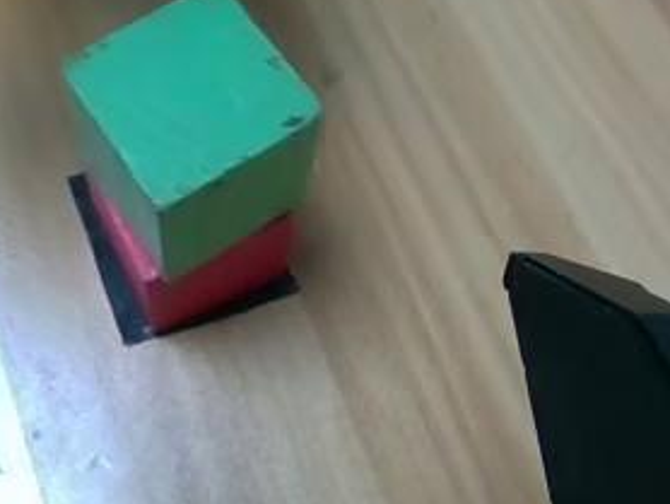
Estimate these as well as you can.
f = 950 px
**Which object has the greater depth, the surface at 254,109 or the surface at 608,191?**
The surface at 608,191.

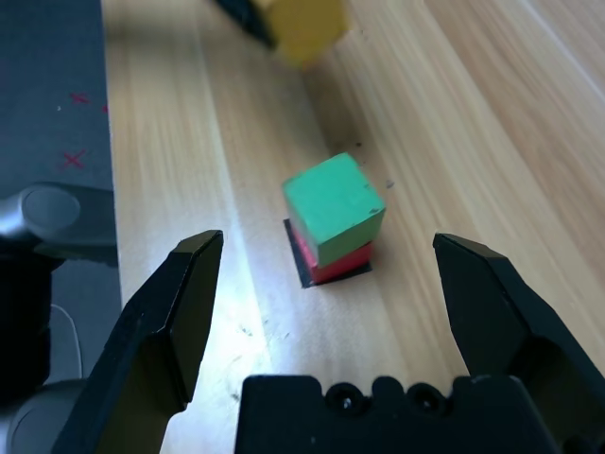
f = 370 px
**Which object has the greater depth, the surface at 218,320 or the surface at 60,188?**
The surface at 60,188.

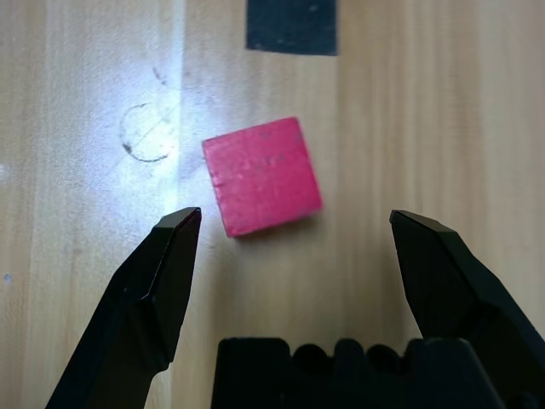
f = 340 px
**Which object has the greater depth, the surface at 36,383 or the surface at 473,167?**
The surface at 473,167.

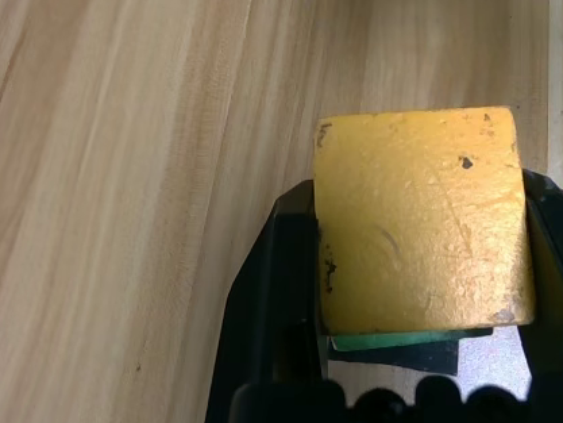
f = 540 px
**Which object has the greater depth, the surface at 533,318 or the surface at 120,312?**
The surface at 120,312.

